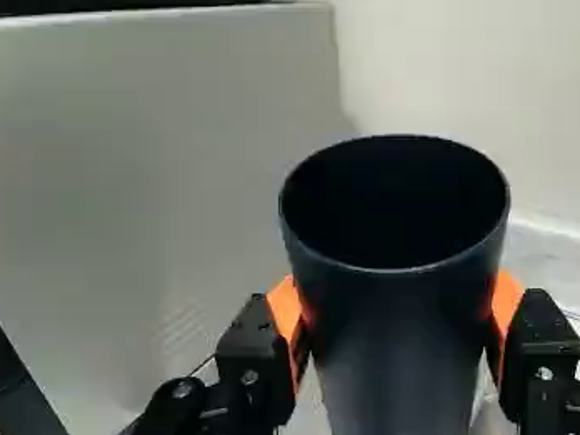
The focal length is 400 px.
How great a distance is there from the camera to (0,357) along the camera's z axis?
0.940ft

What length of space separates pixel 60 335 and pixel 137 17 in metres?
0.214

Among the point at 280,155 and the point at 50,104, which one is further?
the point at 280,155

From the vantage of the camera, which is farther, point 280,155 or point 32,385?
point 280,155

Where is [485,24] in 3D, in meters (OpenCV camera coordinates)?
(0.198, -0.201, 0.372)

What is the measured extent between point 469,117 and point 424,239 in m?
0.315

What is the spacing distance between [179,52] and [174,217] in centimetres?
12.3

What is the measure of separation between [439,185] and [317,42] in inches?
11.74

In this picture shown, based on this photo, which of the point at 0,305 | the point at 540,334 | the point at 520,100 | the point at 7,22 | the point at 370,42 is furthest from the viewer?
the point at 370,42

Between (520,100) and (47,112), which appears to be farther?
(520,100)

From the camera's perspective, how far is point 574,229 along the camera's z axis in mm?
377

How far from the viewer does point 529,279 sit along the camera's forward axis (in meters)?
0.422

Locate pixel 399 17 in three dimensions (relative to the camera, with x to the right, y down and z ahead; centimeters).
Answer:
(12.2, -23.1, 43.6)

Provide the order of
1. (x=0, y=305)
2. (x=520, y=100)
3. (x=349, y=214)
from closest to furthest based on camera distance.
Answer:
(x=349, y=214) → (x=0, y=305) → (x=520, y=100)

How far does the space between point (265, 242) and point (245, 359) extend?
0.302m

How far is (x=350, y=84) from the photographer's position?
20.49 inches

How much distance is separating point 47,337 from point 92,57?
0.178 m

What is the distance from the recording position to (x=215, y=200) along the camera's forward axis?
0.370 m

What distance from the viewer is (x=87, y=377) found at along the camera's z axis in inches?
12.93

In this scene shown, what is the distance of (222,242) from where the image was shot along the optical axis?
0.386 meters

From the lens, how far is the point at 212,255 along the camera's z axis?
0.382 meters

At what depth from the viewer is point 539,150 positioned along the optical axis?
38.5 cm

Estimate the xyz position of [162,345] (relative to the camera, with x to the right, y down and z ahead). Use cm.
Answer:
(-10.0, 10.5, 36.8)
